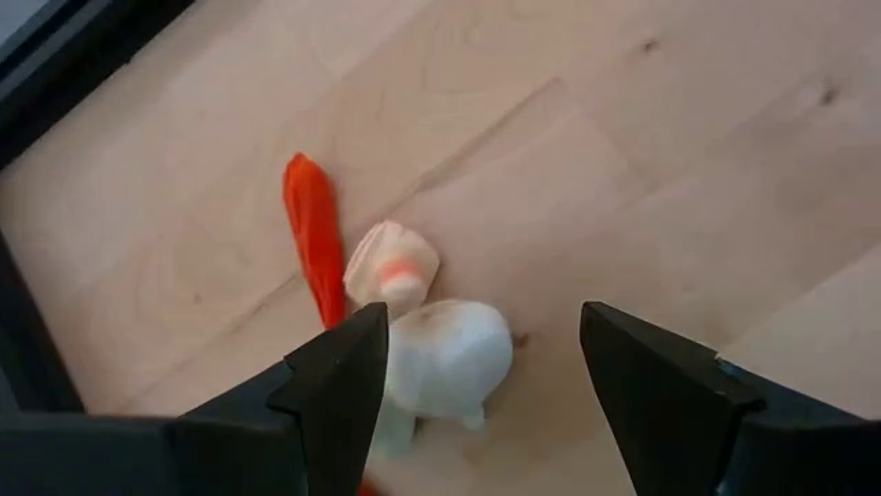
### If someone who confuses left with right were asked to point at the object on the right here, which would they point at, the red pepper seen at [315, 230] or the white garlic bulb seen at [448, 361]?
the red pepper

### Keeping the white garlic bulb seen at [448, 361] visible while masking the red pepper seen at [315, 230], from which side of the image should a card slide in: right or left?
left

